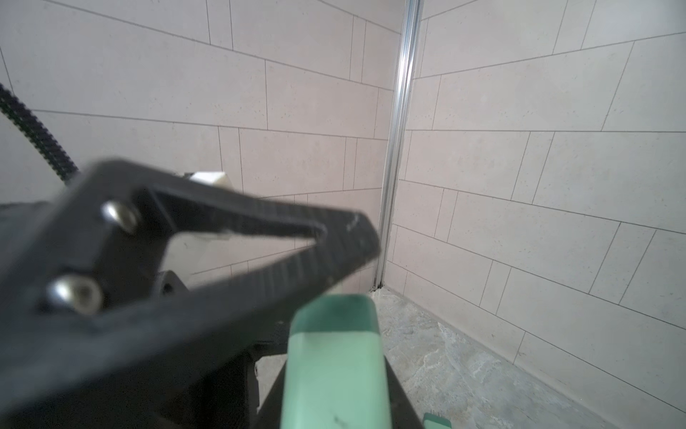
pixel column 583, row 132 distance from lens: 41.0 centimeters.
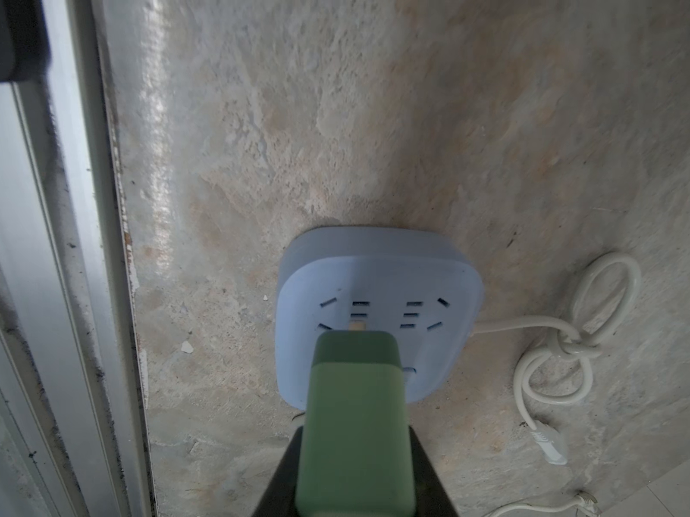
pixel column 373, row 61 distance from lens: 11.3 centimeters.
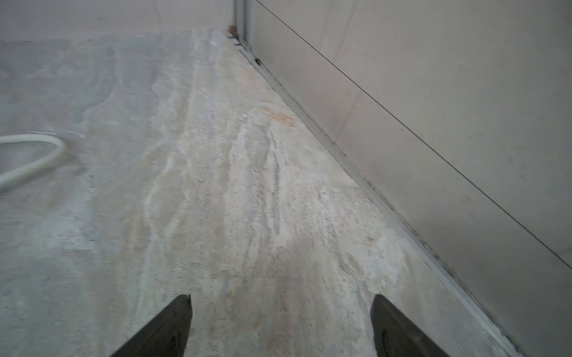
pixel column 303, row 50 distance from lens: 30.9 centimeters.
